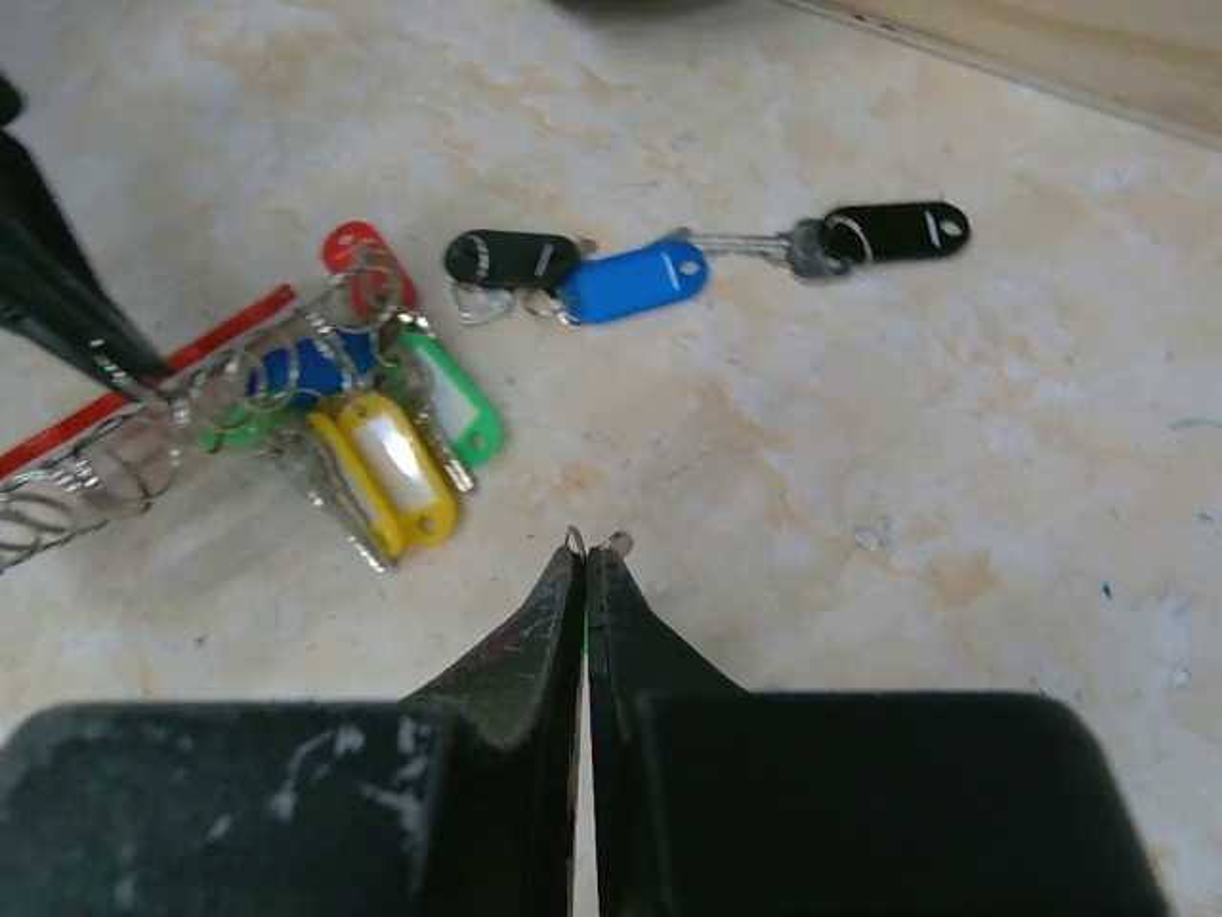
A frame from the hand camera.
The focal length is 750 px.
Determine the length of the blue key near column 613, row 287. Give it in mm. Approximately 49 millimetres
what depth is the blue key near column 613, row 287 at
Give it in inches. Approximately 9.6 inches
